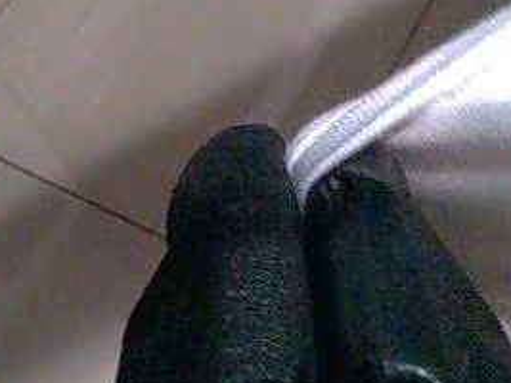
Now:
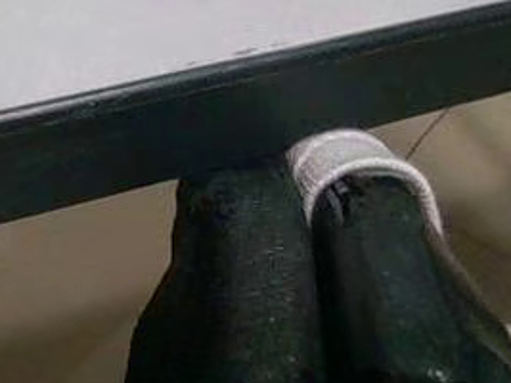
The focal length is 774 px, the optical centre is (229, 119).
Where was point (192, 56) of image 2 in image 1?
out of view
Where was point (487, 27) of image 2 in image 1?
out of view
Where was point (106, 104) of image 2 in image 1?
out of view
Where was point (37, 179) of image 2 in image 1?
moved
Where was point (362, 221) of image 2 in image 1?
on the gripper
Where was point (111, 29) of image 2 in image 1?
out of view
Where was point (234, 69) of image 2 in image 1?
out of view
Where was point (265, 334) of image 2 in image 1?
on the gripper
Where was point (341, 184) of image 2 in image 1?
on the gripper
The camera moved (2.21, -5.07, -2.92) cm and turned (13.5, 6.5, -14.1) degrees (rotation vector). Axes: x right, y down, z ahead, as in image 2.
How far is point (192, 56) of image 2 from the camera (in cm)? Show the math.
Same point in image 1: out of view, so can't triangulate
Depth by eye ~ 10.0 cm
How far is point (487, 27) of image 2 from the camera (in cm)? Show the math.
Same point in image 1: out of view, so can't triangulate
Depth by eye ~ 11.4 cm
